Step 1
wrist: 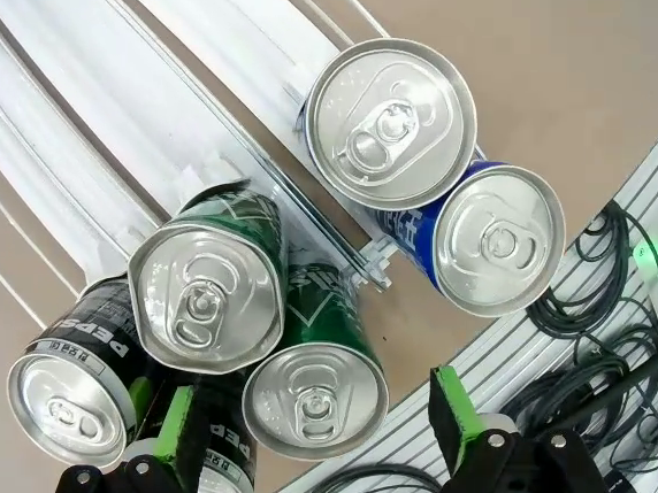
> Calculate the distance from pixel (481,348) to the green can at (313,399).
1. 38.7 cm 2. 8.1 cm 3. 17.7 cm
1. 38.7 cm
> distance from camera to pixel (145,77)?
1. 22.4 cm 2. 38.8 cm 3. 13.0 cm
1. 22.4 cm
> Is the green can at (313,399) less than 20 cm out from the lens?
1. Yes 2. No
1. Yes
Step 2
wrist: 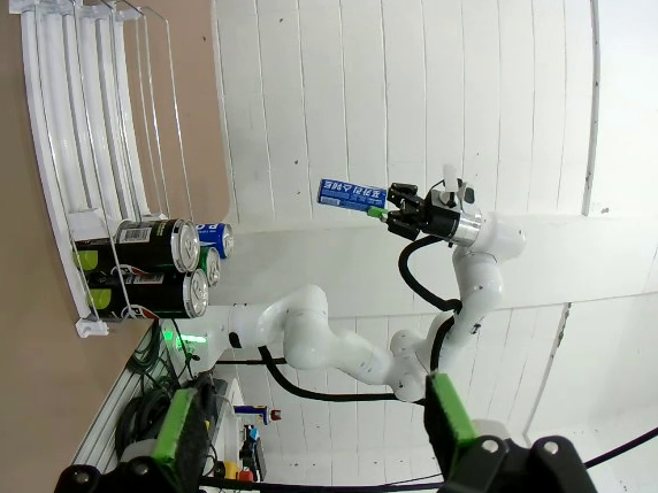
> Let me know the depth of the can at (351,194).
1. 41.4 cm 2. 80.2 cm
2. 80.2 cm
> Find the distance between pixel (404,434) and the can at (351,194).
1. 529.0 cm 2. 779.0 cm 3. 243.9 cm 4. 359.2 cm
3. 243.9 cm
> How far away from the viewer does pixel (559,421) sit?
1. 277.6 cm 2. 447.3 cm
1. 277.6 cm
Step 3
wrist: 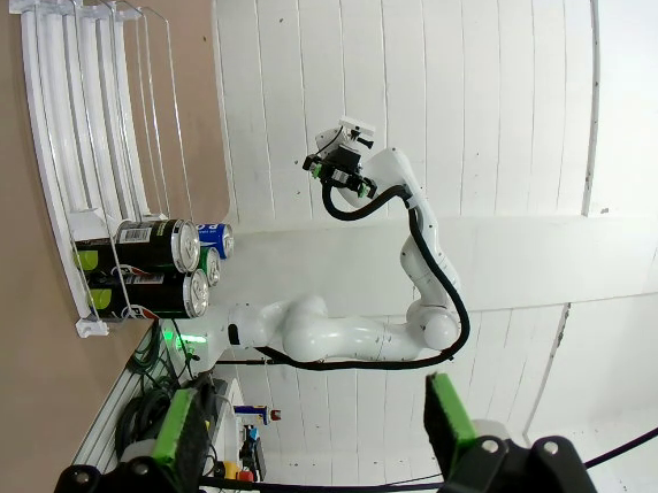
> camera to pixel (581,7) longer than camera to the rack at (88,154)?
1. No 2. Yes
2. Yes
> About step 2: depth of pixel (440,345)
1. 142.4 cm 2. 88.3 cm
2. 88.3 cm
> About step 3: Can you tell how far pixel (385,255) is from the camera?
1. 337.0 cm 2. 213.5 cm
2. 213.5 cm
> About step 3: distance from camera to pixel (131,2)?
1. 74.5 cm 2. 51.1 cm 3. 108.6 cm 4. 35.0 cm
2. 51.1 cm
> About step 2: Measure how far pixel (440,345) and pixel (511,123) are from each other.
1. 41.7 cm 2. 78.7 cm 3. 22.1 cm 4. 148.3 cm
4. 148.3 cm
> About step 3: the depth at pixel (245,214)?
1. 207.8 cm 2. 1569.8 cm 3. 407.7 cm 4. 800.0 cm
1. 207.8 cm
